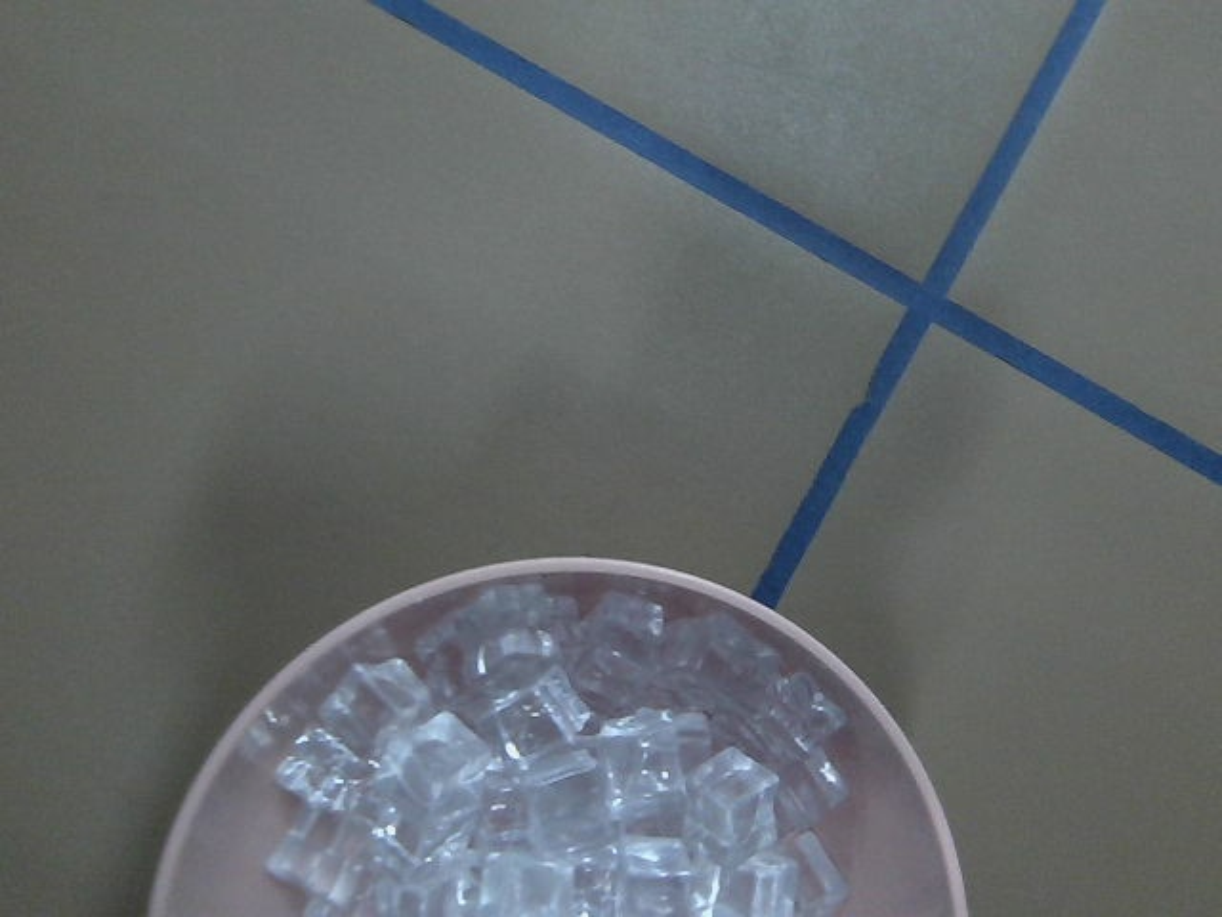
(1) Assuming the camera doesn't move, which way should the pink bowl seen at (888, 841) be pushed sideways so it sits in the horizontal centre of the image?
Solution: left
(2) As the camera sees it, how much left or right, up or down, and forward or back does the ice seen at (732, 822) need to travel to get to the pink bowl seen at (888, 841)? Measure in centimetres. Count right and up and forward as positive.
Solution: [4.4, -0.4, -0.4]
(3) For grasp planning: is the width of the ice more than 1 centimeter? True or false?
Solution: true
